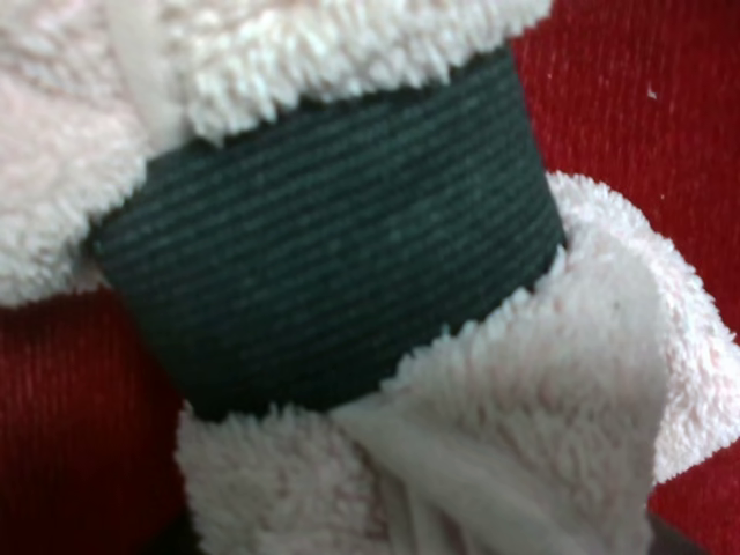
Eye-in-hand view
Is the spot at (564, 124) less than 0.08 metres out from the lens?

nope

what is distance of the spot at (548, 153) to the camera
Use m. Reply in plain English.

Approximately 0.146 metres.

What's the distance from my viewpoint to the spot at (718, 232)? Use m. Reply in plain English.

0.154 metres.

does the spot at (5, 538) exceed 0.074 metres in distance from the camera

yep

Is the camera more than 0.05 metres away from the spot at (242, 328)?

yep

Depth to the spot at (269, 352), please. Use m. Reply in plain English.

Its depth is about 0.078 metres.

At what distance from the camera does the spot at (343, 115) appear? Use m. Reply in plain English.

0.072 metres.

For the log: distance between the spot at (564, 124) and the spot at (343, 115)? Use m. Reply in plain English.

Roughly 0.085 metres in a straight line.

